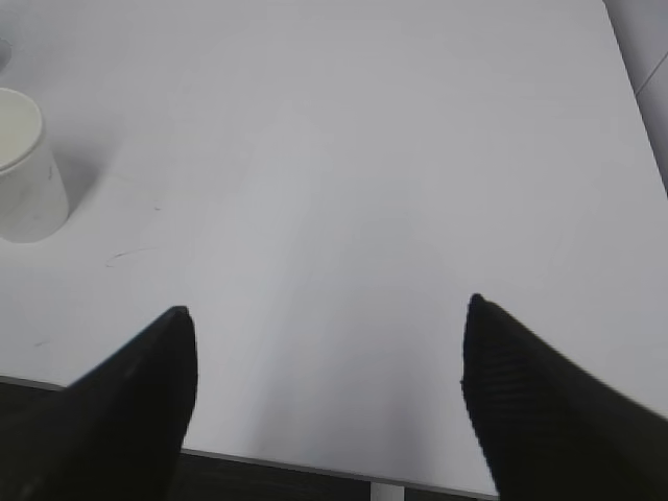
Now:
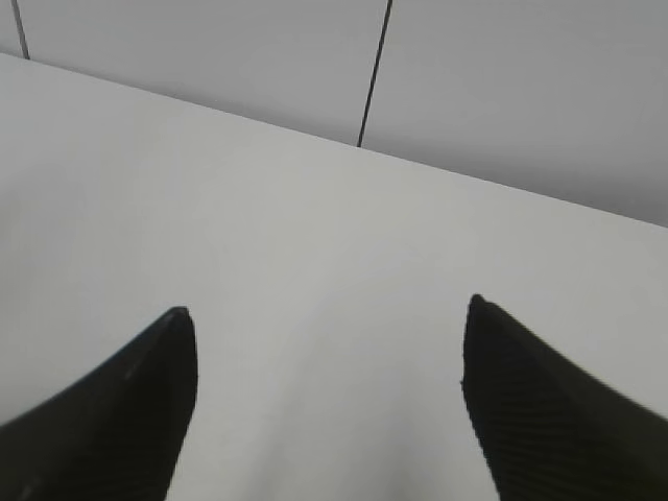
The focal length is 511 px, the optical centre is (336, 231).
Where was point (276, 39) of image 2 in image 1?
out of view
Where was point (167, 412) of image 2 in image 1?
on the gripper
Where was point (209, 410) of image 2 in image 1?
[206, 125]
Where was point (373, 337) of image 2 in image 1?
[323, 77]
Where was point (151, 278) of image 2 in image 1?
[142, 47]
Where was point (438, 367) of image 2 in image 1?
[374, 92]
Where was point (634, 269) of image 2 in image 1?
[532, 21]
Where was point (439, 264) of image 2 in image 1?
[375, 26]
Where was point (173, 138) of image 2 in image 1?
out of view
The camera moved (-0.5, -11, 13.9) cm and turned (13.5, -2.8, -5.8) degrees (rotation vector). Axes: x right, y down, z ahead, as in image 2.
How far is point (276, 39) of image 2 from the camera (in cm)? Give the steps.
Match in image 1: out of view, so can't triangulate
Estimated depth: about 54.3 cm
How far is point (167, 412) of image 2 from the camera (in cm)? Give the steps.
Match in image 1: it moves with the camera, so can't triangulate
Estimated depth: about 10.0 cm
